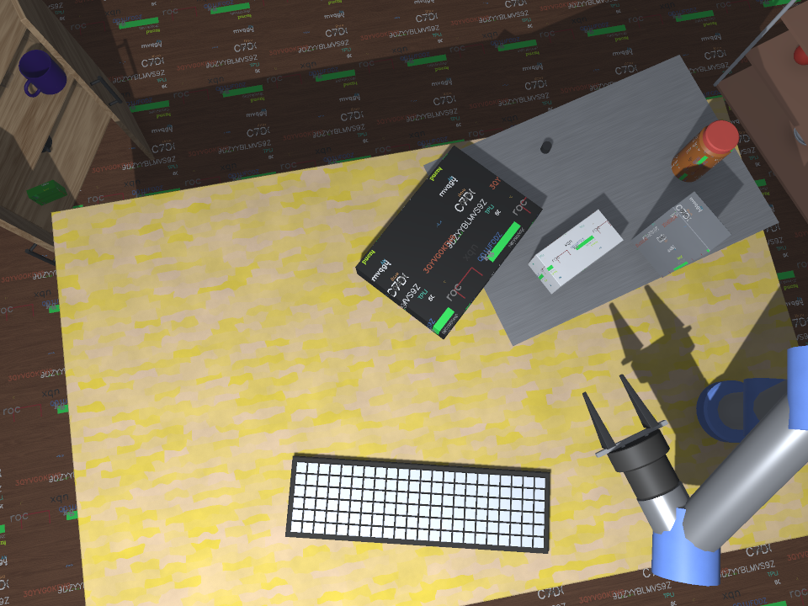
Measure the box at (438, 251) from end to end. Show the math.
Actual span ≈ 28.8 cm
Opposite edges: (398, 304), (496, 176)
Apparent span = sqrt((496 - 398)^2 + (304 - 176)^2) = 161 px
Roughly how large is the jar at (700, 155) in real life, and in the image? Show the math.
Actual span ≈ 13.4 cm
Opposite edges: (677, 177), (733, 125)
Apparent span = sqrt((733 - 677)^2 + (177 - 125)^2) = 76 px
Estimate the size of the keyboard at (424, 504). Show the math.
Actual span ≈ 43.3 cm
Opposite edges: (288, 496), (549, 513)
Apparent span = sqrt((549 - 288)^2 + (513 - 496)^2) = 262 px
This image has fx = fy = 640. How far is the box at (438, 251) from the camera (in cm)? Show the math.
Depth = focal length * actual span / apparent span = 640 * 28.8 / 161 = 114.5 cm
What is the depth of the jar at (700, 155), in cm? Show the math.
Depth = focal length * actual span / apparent span = 640 * 13.4 / 76 = 112.8 cm
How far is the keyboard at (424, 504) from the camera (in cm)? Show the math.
Depth = focal length * actual span / apparent span = 640 * 43.3 / 262 = 105.8 cm
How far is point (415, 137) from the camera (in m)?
2.140
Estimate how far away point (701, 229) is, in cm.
97.6
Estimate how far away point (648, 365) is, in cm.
111.8
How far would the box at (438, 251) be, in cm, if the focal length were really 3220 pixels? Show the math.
Depth = focal length * actual span / apparent span = 3220 * 28.8 / 161 = 576.0 cm
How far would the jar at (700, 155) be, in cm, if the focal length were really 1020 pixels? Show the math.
Depth = focal length * actual span / apparent span = 1020 * 13.4 / 76 = 179.8 cm
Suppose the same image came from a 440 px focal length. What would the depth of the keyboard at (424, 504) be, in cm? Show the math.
Depth = focal length * actual span / apparent span = 440 * 43.3 / 262 = 72.7 cm
